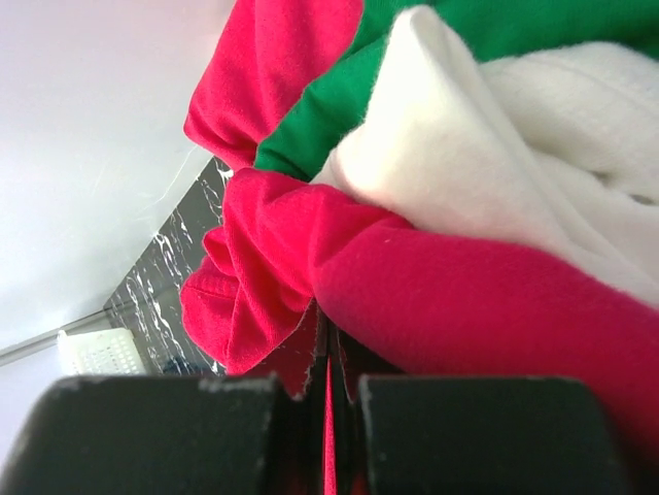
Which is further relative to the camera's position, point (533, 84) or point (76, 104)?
point (76, 104)

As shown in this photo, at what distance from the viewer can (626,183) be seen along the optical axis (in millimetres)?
94

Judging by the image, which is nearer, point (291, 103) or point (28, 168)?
point (291, 103)

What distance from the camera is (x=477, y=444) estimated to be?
3.1 centimetres

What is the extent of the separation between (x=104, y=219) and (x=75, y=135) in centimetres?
17.9

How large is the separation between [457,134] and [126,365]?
832 mm

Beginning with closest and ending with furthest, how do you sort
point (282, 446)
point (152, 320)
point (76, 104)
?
1. point (282, 446)
2. point (76, 104)
3. point (152, 320)

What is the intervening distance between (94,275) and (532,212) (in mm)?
662

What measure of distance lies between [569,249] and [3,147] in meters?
0.271

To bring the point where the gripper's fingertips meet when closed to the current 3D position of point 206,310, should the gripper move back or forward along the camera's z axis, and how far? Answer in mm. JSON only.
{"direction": "forward", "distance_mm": 38}

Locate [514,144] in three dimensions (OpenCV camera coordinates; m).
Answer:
(0.042, -0.025, 0.093)

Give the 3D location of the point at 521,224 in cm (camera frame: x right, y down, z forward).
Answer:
(4.2, -0.6, 9.0)

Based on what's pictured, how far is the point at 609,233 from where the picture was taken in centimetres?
9.4

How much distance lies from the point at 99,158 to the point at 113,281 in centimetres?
49.0

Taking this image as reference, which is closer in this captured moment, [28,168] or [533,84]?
[533,84]

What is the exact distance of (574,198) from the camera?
0.316 feet

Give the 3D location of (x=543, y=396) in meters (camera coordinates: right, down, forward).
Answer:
(0.017, 0.012, 0.033)

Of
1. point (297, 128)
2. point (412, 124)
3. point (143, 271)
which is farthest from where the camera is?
point (143, 271)

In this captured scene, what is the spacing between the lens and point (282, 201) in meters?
0.125

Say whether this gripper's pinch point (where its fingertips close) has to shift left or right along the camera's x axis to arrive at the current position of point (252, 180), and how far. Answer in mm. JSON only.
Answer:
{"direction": "left", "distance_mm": 26}

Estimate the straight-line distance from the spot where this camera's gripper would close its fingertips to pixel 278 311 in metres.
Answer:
0.019

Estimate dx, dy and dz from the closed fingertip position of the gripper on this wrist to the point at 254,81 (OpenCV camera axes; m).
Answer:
(-0.031, -0.090, 0.017)

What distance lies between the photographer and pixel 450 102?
8.9cm

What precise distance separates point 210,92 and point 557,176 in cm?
13.9

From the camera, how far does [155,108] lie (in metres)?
0.252

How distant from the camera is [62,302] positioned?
68.4 cm

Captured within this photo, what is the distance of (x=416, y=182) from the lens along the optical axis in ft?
0.331
